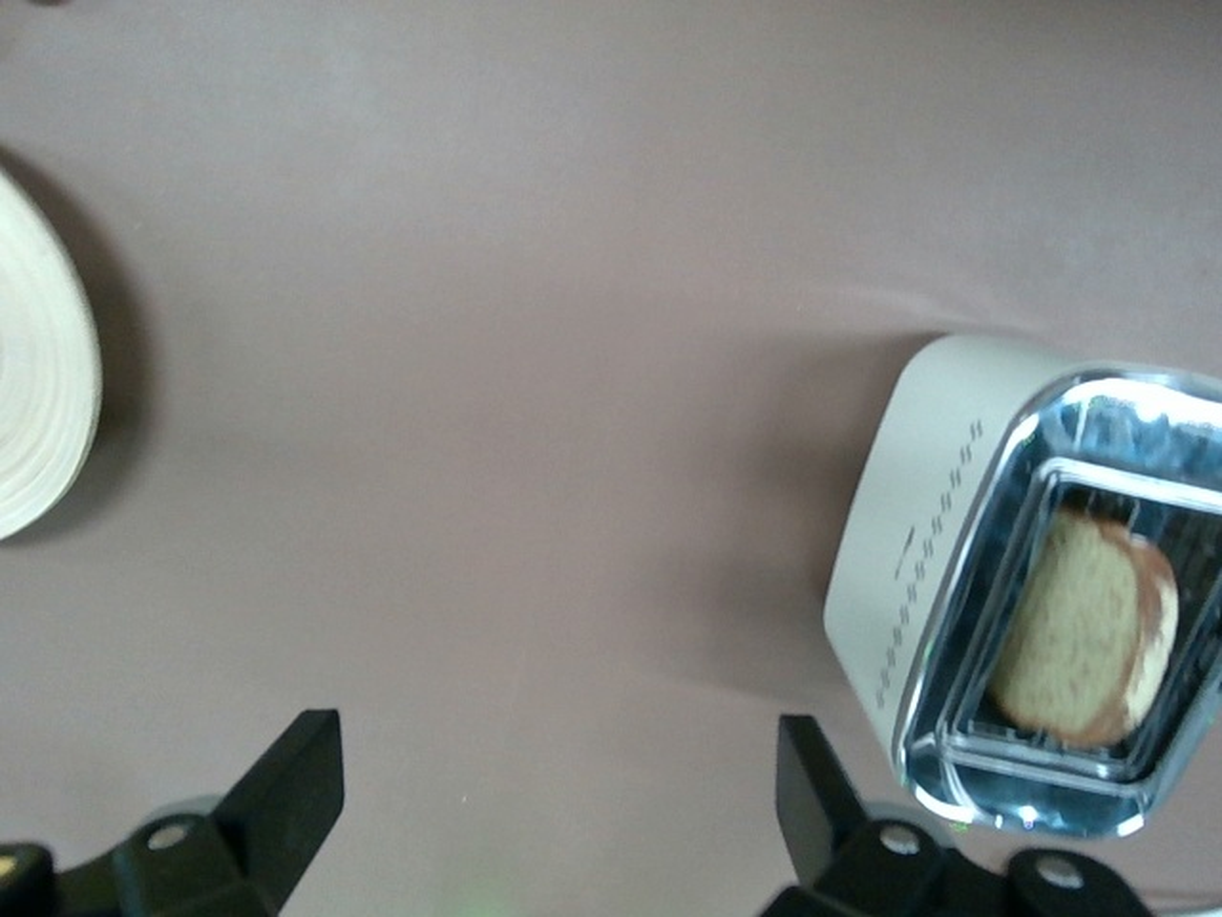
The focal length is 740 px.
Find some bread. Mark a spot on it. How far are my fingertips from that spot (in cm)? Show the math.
Where the fingertips would meet: pixel (567, 731), depth ≈ 16.4 cm
Bread: pixel (1079, 633), depth ≈ 34.4 cm
Forward = object depth − fingertip depth = 34.4 − 16.4 = 18.0 cm
Right of the fingertips ≈ 22.9 cm
Down from the fingertips ≈ 2.1 cm
Distance = √(forward² + right² + down²) = √(18.0² + 22.9² + 2.1²) = 29.2 cm
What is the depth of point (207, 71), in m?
0.471
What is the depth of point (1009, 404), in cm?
35.3
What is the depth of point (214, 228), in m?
0.496
